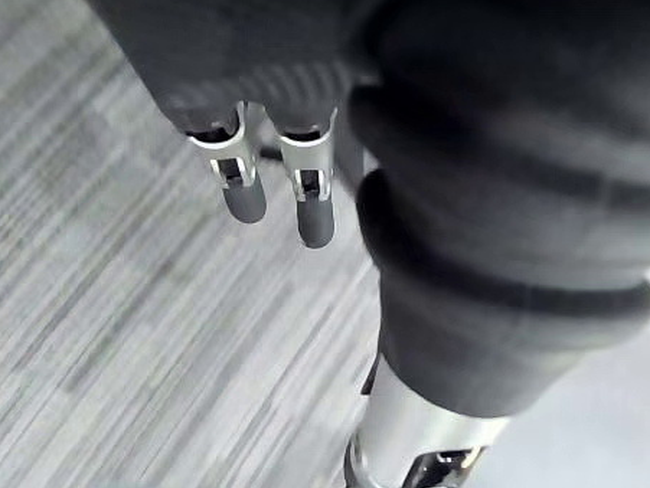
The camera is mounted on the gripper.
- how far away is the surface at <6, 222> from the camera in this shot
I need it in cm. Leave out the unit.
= 57.2
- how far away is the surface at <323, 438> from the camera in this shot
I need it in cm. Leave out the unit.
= 95.2
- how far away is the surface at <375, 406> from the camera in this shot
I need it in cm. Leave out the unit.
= 8.7
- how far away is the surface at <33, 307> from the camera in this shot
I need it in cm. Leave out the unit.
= 60.0
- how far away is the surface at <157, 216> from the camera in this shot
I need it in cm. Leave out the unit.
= 67.4
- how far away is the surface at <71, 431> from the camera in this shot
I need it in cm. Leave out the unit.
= 64.3
